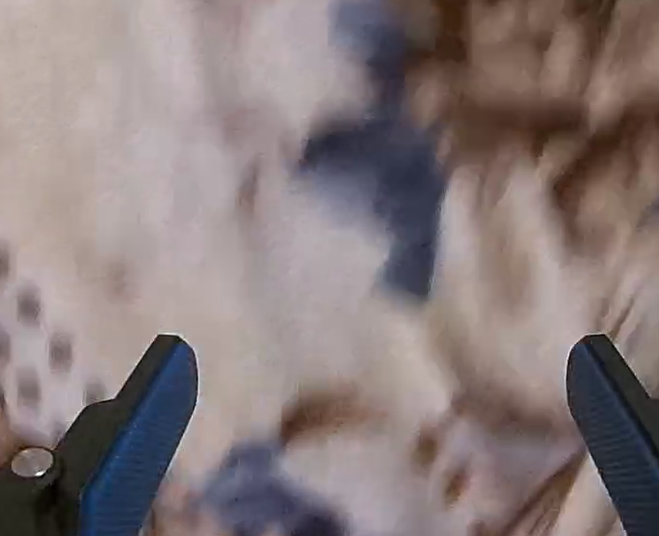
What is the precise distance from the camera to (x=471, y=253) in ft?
0.518

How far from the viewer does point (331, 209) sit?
0.532ft

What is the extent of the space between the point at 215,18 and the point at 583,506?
0.182 meters

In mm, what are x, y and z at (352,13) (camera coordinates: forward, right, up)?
(167, 6, 77)

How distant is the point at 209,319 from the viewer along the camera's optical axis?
16.3 cm

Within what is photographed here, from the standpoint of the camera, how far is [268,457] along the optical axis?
0.159 meters

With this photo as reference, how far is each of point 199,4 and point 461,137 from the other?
0.091 m

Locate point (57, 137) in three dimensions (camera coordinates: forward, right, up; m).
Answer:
(0.169, -0.086, 0.038)

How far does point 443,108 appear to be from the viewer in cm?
16.4

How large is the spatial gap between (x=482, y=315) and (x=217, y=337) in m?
0.072

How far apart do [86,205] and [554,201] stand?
137 millimetres

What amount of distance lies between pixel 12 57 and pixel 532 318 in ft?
0.608

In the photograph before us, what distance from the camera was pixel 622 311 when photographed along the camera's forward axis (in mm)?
154

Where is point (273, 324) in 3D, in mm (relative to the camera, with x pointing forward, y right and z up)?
(161, -15, -16)

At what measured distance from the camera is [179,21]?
0.169 metres

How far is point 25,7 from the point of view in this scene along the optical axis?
0.571ft

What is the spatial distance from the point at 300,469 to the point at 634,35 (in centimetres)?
16.7

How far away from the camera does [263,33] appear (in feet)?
0.548
